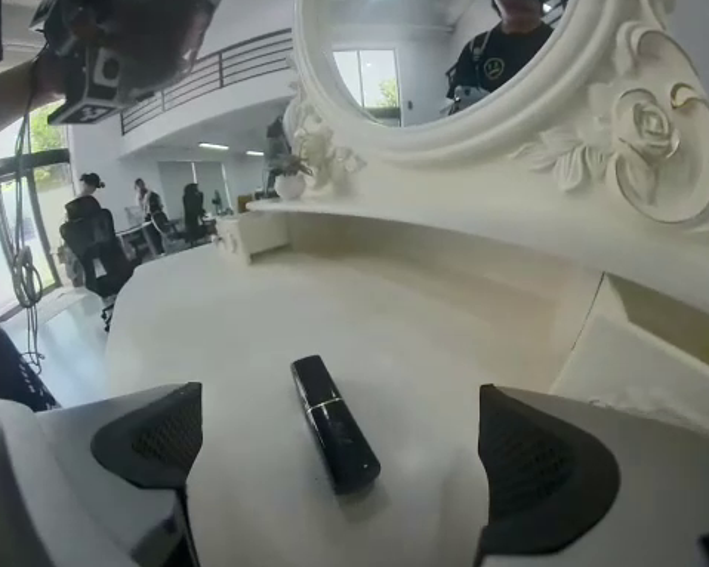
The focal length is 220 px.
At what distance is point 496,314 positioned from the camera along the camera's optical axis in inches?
7.75

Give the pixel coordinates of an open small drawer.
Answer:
[678,341]

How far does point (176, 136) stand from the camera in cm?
295.1

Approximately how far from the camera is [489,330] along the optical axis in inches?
7.00

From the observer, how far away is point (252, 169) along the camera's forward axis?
12.766ft

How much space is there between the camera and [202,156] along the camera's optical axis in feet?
11.897

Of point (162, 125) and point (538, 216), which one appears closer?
point (538, 216)

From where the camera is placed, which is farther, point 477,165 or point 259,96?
point 259,96

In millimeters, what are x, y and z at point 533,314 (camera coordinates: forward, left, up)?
(189, -176, -31)

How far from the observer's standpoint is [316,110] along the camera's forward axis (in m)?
0.368

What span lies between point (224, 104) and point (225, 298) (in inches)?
164.34

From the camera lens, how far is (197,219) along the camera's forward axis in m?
2.700

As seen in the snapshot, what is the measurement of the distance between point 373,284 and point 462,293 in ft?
0.337

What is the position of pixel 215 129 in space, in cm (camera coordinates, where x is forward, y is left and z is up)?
(311.7, 246.5, 275.5)

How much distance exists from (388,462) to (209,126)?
473.5 cm

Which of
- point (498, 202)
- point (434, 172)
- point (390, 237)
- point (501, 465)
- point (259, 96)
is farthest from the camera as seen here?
point (259, 96)

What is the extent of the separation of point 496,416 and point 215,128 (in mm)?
4782

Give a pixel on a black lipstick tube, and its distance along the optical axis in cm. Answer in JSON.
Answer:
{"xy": [333, 427], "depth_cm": 9.4}

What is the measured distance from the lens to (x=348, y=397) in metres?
0.133
